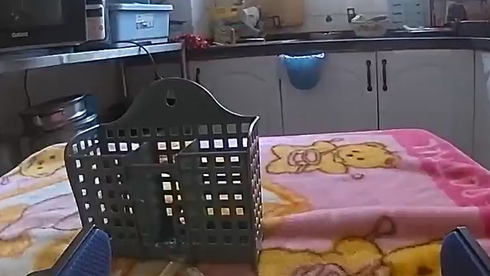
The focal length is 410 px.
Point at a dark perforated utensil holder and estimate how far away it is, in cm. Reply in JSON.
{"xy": [168, 178], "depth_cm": 35.5}
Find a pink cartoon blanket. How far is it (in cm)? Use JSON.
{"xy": [358, 210], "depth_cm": 40.9}
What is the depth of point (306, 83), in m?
1.64
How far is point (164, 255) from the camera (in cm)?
35.0
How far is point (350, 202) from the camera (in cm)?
46.1
